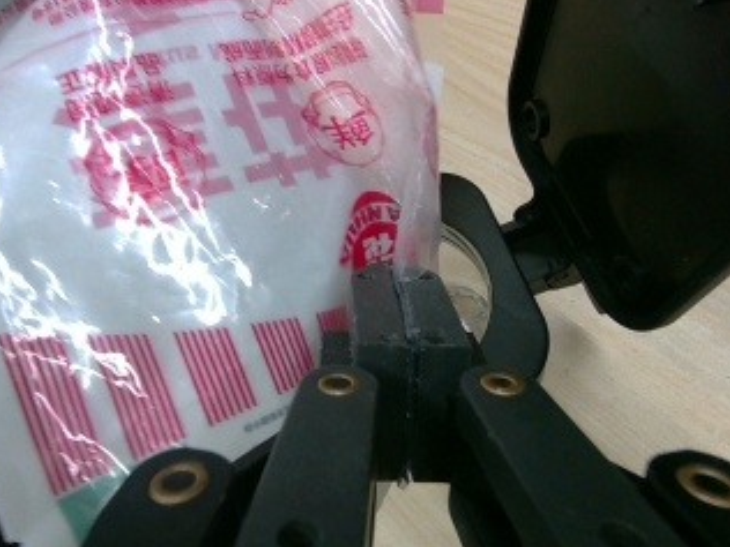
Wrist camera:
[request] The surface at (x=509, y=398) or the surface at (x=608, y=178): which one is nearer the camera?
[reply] surface at (x=509, y=398)
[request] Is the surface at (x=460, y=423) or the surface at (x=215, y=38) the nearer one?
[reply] surface at (x=460, y=423)
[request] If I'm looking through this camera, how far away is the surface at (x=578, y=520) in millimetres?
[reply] 49
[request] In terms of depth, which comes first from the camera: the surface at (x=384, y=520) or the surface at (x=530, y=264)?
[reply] surface at (x=530, y=264)
